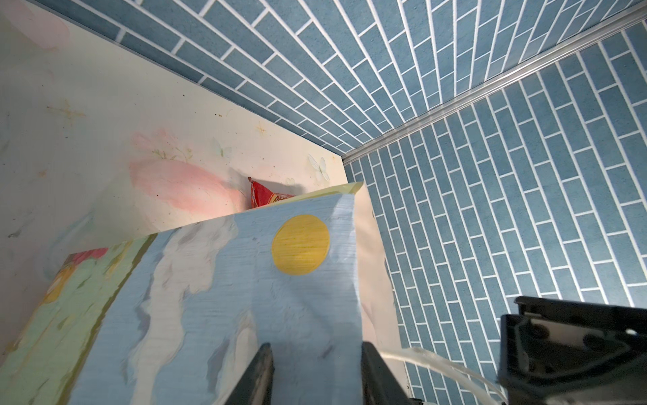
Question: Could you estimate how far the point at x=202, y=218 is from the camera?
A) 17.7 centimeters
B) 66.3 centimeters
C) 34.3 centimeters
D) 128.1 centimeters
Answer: C) 34.3 centimeters

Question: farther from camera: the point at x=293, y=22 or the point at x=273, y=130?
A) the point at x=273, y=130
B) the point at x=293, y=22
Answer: A) the point at x=273, y=130

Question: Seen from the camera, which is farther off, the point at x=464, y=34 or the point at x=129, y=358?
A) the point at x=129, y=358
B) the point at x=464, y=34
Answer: B) the point at x=464, y=34

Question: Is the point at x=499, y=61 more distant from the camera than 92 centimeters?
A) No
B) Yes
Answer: A) No

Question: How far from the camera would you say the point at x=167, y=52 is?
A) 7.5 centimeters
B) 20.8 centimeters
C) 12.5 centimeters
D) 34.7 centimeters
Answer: D) 34.7 centimeters

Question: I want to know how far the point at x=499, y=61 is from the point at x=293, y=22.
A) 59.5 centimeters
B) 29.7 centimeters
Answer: A) 59.5 centimeters

